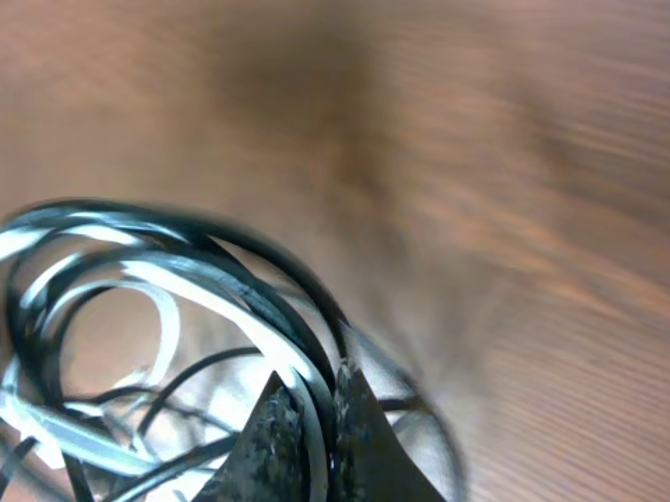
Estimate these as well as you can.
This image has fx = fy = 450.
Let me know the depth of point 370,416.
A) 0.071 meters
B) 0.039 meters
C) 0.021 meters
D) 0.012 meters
A) 0.071 meters
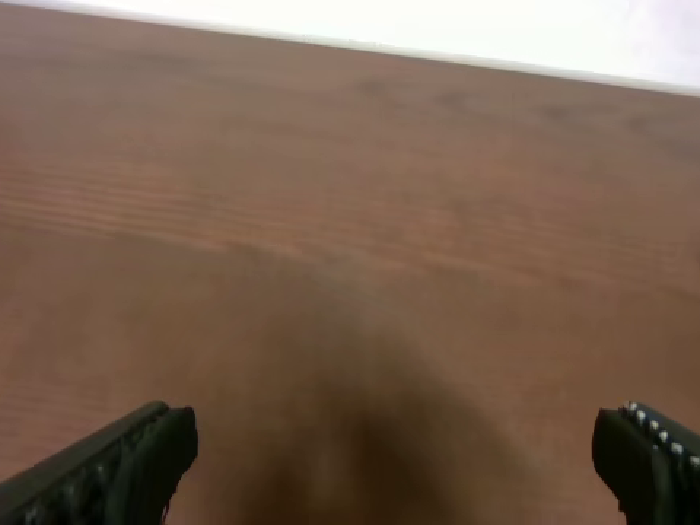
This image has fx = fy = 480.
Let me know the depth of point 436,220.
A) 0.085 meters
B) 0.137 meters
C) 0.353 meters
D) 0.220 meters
C) 0.353 meters
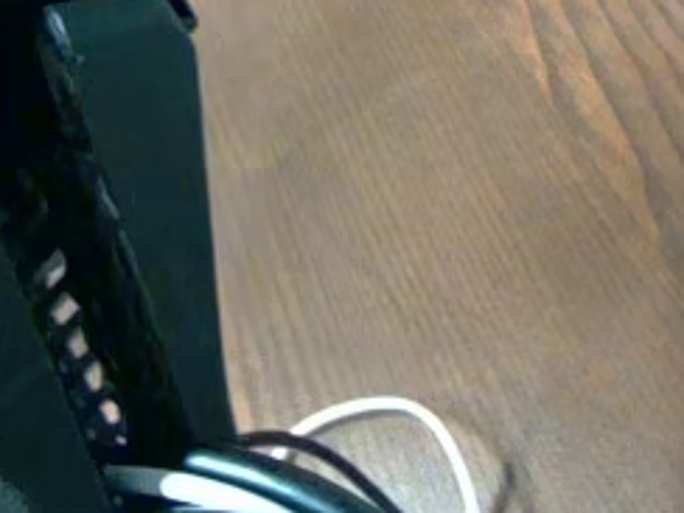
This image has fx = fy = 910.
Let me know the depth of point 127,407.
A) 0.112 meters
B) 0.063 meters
A) 0.112 meters
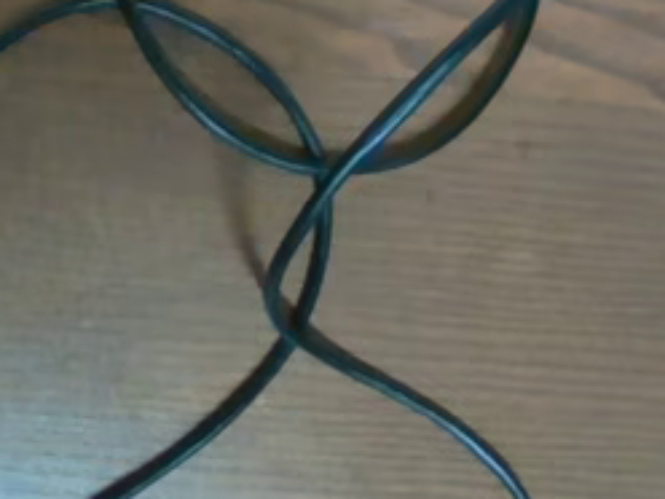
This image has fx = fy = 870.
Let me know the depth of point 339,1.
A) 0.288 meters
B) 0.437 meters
A) 0.288 meters
